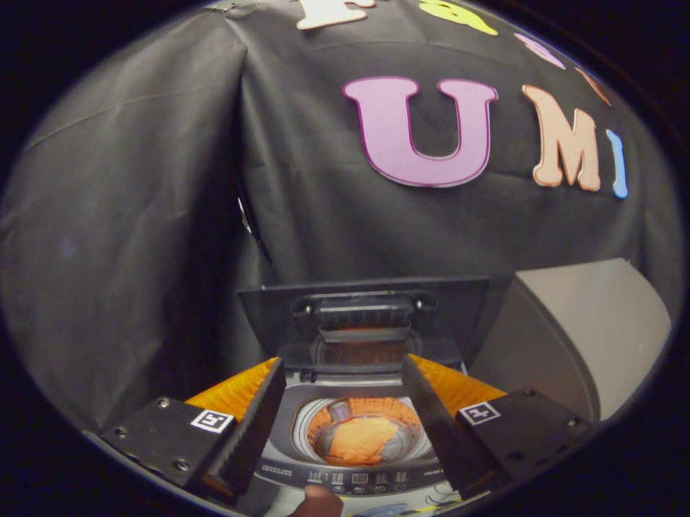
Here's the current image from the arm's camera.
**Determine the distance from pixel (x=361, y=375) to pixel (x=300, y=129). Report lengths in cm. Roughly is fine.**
Just about 56 centimeters.

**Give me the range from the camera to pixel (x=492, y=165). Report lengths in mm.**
That's 393 millimeters.

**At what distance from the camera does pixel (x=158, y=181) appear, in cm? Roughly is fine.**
The depth is 22 centimeters.

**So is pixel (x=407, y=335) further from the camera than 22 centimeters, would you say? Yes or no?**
Yes.

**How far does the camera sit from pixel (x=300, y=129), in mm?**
I'd say 414 millimeters.

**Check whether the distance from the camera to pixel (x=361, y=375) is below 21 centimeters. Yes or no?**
No.

